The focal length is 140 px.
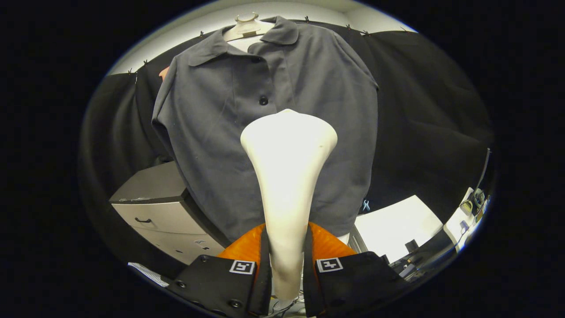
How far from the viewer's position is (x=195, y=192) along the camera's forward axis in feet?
0.809

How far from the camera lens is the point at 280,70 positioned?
0.209 m

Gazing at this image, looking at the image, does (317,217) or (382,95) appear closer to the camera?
(317,217)

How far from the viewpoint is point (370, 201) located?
3.946 feet

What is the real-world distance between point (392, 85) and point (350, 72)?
0.999 meters

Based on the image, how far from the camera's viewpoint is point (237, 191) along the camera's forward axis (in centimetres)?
28.7

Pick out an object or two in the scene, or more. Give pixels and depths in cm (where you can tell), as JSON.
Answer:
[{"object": "white garment steamer", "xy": [288, 176], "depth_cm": 12.4}, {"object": "grey drawer cabinet", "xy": [163, 212]}, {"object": "grey shirt", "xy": [220, 132], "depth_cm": 23.9}, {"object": "hanger", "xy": [247, 26]}]

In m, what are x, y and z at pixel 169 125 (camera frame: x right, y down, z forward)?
(-0.212, -0.075, 0.181)

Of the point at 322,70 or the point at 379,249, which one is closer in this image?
the point at 322,70

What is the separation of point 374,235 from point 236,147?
0.754 m

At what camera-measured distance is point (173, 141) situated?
0.646ft

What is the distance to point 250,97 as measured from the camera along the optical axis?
0.721 ft

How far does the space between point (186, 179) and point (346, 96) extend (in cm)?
39.2

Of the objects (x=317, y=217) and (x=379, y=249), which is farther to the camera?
(x=379, y=249)

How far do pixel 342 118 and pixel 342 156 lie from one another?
0.087 metres

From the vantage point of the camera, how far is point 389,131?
90.0cm

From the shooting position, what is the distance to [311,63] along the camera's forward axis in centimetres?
21.0

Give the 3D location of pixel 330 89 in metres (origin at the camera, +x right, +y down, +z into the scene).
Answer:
(0.085, -0.158, 0.229)
